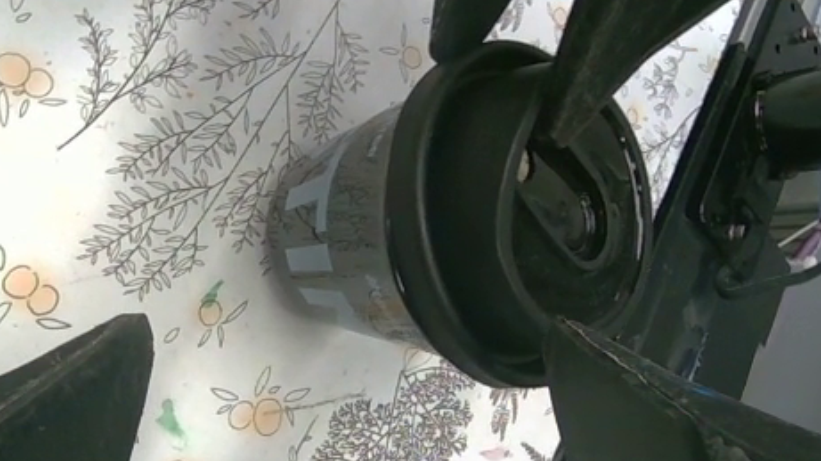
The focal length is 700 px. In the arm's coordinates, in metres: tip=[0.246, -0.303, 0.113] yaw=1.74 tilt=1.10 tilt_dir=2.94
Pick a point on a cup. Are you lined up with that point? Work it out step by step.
Cup: pixel (342, 237)
Spot straight below the gripper: (185, 330)
Error right in the image ~ 0.016 m
Error up in the image ~ 0.025 m
Image right, in the arm's axes = (cos(yaw), sin(yaw)) = (cos(1.74), sin(1.74)) = (-0.168, 0.986)
Image up, in the arm's axes = (-sin(yaw), cos(yaw)) = (-0.986, -0.168)
Move = error right * image right + error up * image up = 0.016 * (-0.168, 0.986) + 0.025 * (-0.986, -0.168) = (-0.027, 0.012) m
Goal = tip + move = (0.246, -0.303) + (-0.027, 0.012) = (0.219, -0.291) m
Length of the move = sqrt((-0.027)**2 + 0.012**2) = 0.030 m
Lined up (within 0.02 m)? 0.030 >= 0.02, so no
